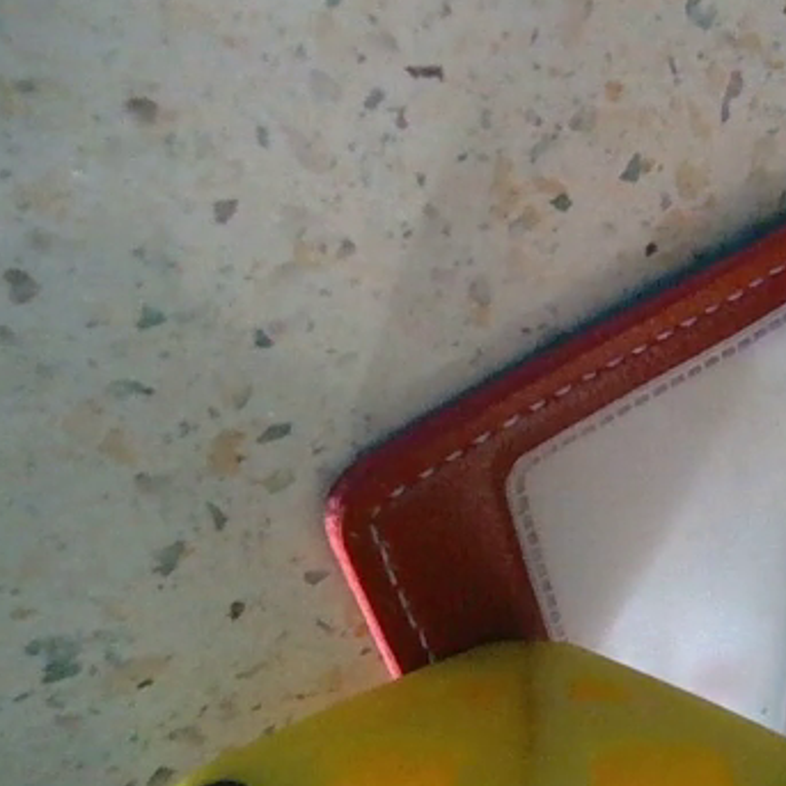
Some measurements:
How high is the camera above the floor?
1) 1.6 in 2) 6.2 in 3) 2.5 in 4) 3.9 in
3

